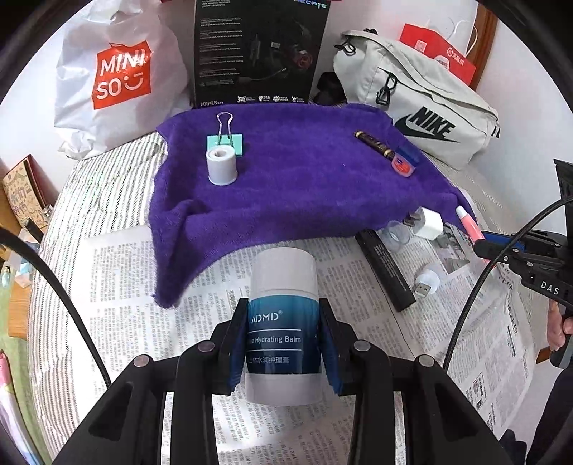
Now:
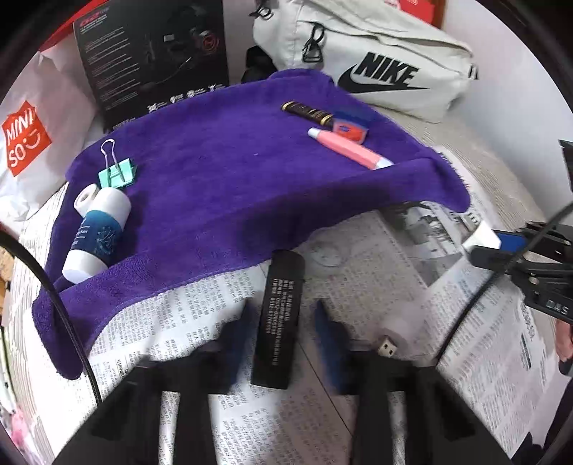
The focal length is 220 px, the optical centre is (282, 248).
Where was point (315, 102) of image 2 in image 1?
[379, 137]
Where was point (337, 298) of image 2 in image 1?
[399, 266]
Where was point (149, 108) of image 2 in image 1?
[239, 98]
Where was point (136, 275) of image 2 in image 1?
[284, 216]
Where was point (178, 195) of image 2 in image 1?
[289, 176]
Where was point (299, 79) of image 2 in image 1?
[369, 115]
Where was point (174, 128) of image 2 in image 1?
[271, 124]
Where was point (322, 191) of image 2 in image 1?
[401, 198]
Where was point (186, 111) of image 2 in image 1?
[281, 113]
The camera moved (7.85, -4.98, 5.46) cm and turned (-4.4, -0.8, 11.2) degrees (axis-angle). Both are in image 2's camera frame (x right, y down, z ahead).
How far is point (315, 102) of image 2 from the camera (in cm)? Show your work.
Same point in image 1: (379, 137)
Lens distortion: too large to triangulate
Depth ≈ 23.3 cm
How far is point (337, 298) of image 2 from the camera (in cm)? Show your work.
Same point in image 1: (399, 266)
Lens distortion: too large to triangulate
Depth ≈ 12.9 cm
